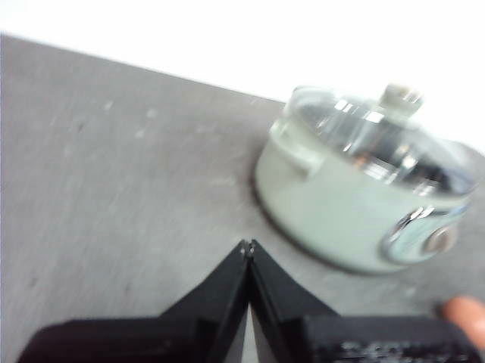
Moving straight along its axis, the tool tip reaches the level of the egg after nineteen centimetres.
Measured against the claw, the egg lies right.
